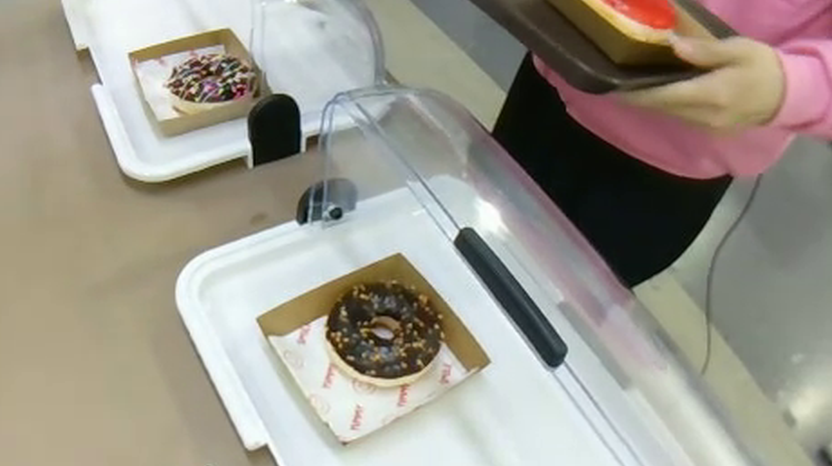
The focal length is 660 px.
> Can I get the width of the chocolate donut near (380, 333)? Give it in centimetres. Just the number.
9.2
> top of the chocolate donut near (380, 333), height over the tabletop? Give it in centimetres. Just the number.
3.7
